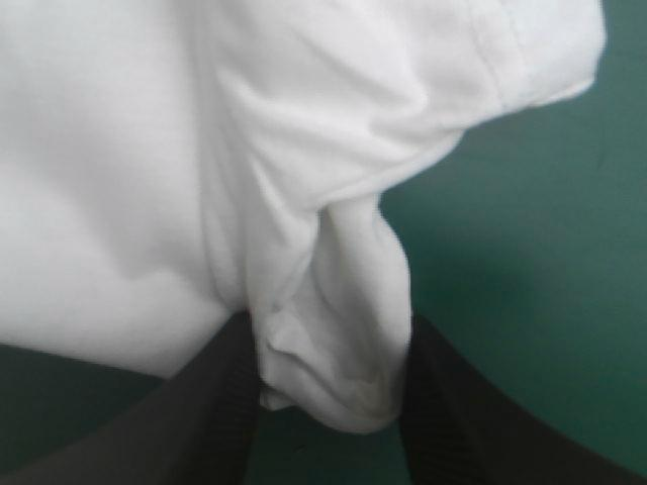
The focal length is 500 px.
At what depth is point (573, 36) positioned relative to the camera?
95 mm

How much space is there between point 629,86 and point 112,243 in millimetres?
113

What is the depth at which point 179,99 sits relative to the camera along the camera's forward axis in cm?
10.3

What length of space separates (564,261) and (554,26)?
0.050 m

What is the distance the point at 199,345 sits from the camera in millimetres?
117

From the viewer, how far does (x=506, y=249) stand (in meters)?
0.111

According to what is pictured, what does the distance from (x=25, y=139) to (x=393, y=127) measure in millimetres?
74

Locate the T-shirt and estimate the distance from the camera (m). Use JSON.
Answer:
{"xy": [153, 152], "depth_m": 0.105}

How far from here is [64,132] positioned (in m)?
0.102

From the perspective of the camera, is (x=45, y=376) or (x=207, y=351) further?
(x=45, y=376)

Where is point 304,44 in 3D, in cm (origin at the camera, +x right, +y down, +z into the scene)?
(-0.3, -3.2, 9.2)

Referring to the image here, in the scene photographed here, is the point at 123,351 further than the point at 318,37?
Yes

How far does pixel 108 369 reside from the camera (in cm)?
11.9

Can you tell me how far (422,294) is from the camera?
114 mm

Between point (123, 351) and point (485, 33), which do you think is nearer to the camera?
point (485, 33)

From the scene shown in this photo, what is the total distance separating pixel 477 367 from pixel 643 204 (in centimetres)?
5.1

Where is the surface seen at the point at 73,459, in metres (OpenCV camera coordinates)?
(-0.031, 0.030, 0.063)

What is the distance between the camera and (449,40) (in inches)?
3.71
